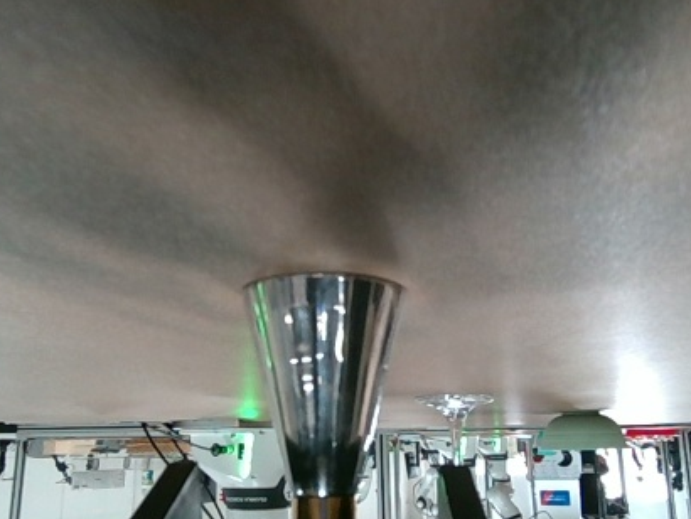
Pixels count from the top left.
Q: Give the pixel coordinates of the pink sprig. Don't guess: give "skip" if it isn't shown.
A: skip
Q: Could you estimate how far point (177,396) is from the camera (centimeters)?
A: 51.4
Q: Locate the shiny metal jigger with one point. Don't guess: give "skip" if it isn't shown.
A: (321,366)
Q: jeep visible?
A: no
